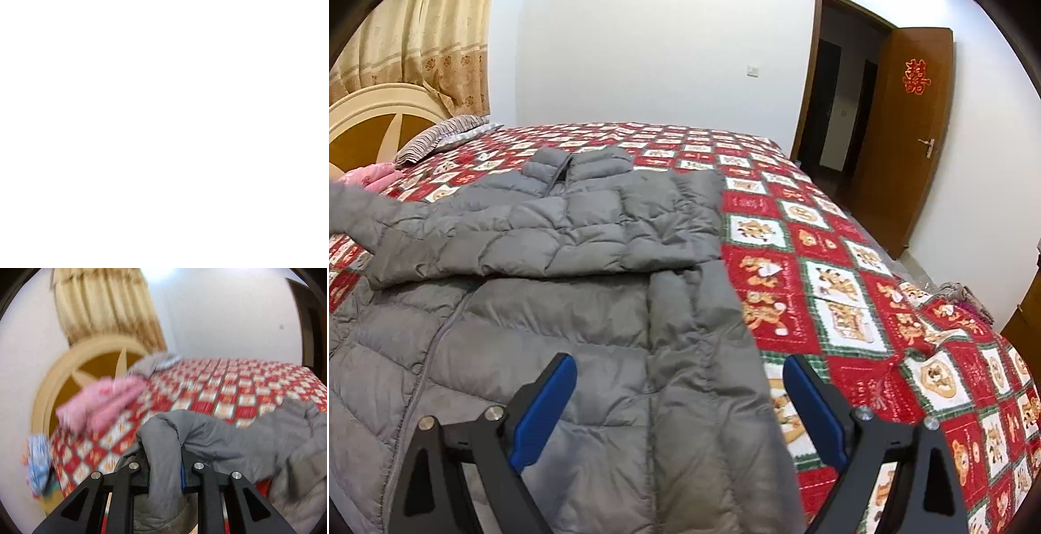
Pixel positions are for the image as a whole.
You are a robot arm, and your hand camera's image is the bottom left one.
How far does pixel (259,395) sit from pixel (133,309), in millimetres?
1747
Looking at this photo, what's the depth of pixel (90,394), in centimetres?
56
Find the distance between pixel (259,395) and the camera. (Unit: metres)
0.47
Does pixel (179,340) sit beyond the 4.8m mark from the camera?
No.
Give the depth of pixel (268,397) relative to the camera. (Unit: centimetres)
44
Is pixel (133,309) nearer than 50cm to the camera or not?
No.
